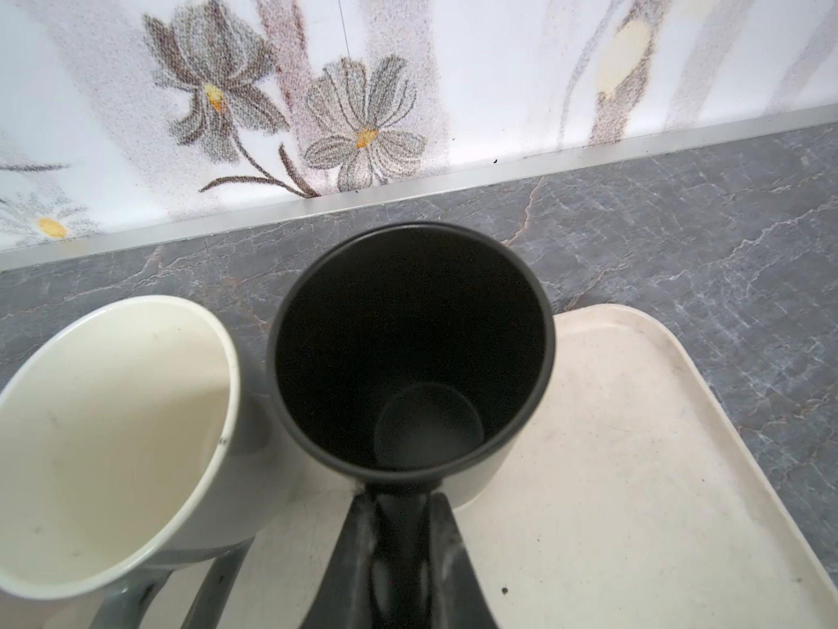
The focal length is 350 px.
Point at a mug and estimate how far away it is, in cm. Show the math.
Pixel: (90, 505)
Endpoints: (47, 342), (173, 566)
Apparent size = √((173 − 47)² + (566 − 342)²) = 257 px
Real size ≈ 8.1 cm
Distance from the camera = focal length × real size ÷ apparent size = 350 × 8.1 ÷ 257 = 11.0 cm
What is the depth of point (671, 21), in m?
0.245
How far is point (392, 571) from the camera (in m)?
0.074
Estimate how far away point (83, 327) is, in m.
0.119
